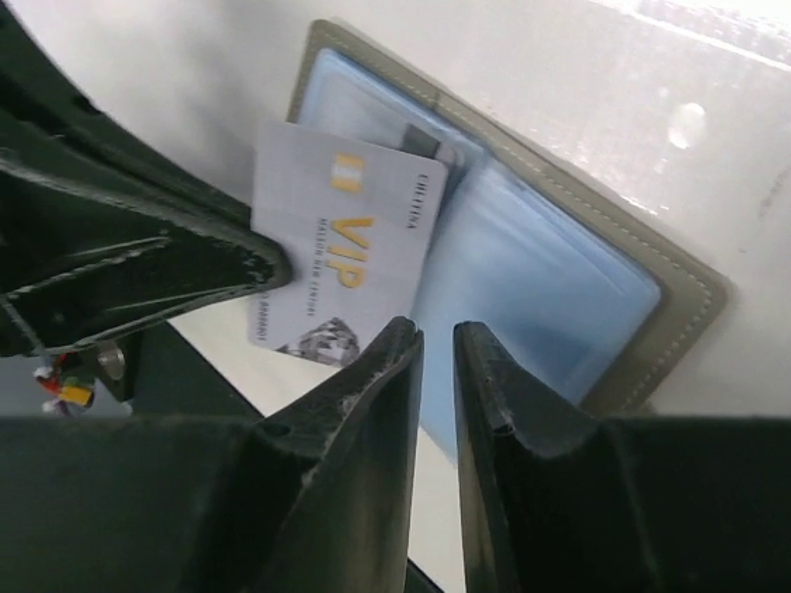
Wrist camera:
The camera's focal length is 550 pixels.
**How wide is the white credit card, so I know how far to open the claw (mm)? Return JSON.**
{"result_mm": 53}

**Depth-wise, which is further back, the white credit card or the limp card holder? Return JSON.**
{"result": "white credit card"}

